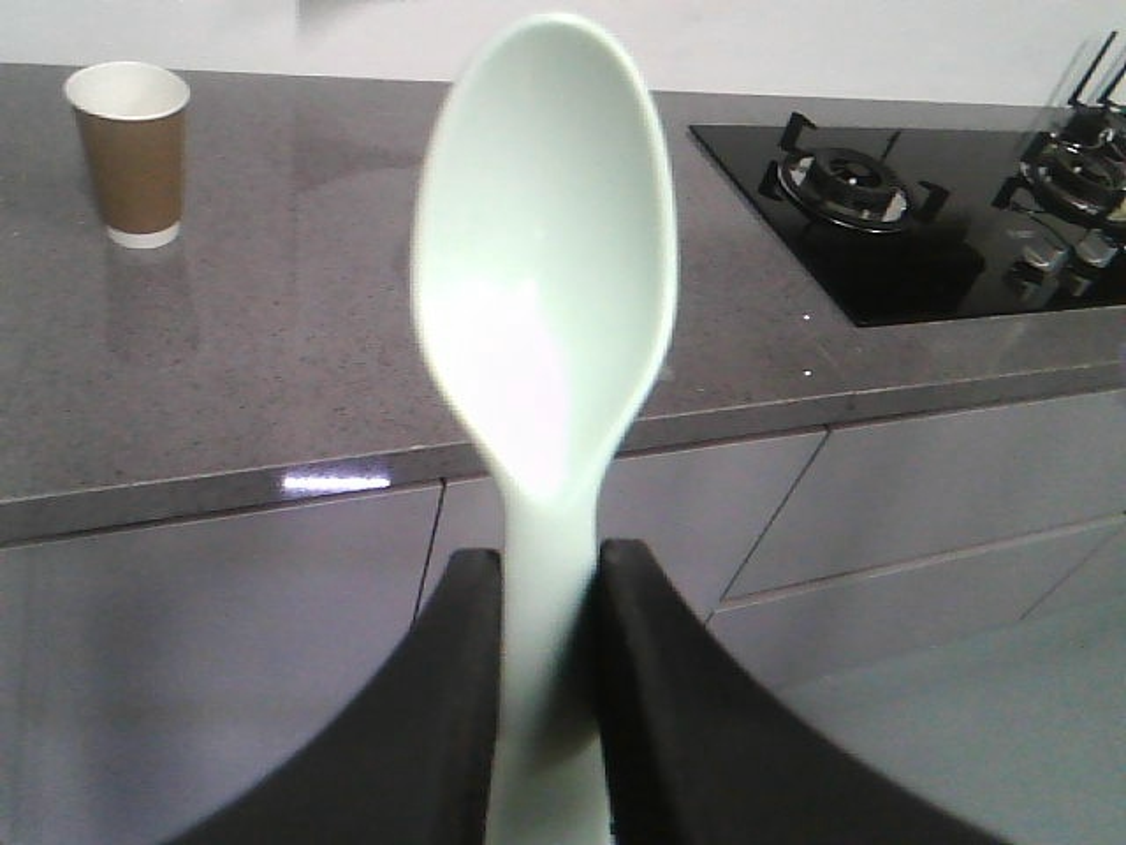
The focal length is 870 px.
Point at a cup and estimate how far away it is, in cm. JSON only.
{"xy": [131, 104], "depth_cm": 71.2}
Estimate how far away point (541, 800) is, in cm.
11.4
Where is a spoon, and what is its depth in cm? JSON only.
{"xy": [546, 219], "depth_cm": 14.4}
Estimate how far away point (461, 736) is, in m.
0.075
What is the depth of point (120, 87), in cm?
70.6
